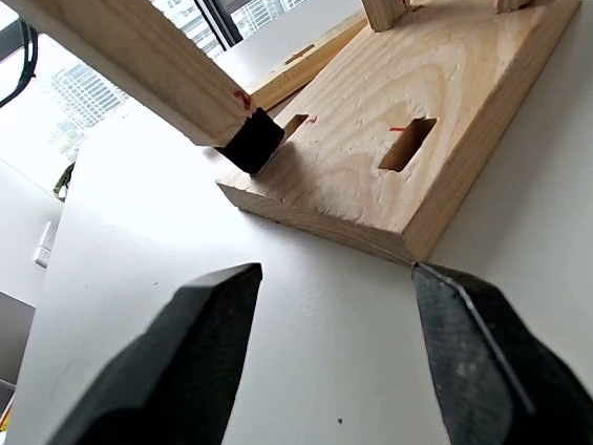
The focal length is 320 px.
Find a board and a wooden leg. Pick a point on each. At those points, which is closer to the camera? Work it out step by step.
Board: pixel (418, 100), depth ≈ 16.2 cm
Wooden leg: pixel (101, 19), depth ≈ 12.4 cm
Depths: 12.4 < 16.2
Closer to the camera: wooden leg
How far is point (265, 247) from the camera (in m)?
0.185
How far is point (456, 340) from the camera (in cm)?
7.0
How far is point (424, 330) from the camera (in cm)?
9.4
